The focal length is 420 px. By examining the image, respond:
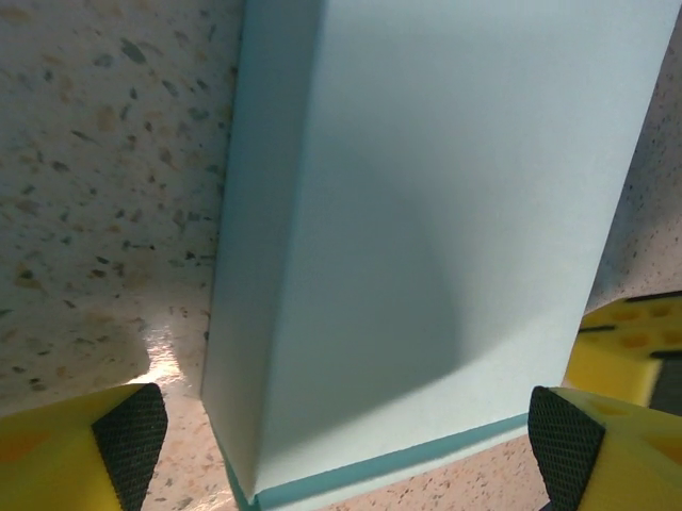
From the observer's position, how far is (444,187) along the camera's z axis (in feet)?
0.28

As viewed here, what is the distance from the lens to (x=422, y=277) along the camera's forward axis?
0.09 m

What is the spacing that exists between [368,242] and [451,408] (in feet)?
0.18

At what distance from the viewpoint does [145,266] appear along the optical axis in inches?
3.82

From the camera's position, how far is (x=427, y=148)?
0.08 meters

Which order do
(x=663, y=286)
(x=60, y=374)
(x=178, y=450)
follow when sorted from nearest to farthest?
(x=60, y=374) < (x=178, y=450) < (x=663, y=286)

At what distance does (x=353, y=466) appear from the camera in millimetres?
94

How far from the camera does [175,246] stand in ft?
0.33

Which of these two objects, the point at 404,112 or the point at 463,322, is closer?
the point at 404,112

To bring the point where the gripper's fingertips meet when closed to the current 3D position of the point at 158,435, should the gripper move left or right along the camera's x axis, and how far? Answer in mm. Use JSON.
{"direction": "left", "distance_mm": 42}

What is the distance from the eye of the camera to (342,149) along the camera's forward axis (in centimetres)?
7.3

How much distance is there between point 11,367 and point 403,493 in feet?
0.49

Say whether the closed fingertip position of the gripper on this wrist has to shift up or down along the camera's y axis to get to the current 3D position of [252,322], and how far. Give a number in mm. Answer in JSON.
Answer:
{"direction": "up", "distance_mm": 20}

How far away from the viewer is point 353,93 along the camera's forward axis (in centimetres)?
7.1

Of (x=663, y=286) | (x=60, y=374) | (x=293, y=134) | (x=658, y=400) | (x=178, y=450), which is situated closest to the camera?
(x=293, y=134)

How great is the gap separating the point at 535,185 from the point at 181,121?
0.274 feet

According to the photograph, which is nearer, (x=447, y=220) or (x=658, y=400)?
(x=447, y=220)

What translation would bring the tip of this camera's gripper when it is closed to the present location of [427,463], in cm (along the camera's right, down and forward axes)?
(2.1, 1.9, 1.2)

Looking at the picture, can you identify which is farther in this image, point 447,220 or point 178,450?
point 178,450

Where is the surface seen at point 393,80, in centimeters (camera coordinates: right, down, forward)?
(0.9, -3.1, 7.3)

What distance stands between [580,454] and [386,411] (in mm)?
39

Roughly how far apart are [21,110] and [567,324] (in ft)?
0.47

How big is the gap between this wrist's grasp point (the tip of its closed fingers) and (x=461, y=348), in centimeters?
3.2

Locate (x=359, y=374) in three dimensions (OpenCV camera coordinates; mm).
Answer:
(4, 25, 88)

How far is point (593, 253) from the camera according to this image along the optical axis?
4.69 inches

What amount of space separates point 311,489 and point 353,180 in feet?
0.22

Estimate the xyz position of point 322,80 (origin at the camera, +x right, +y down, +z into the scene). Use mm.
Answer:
(-3, -29, 68)
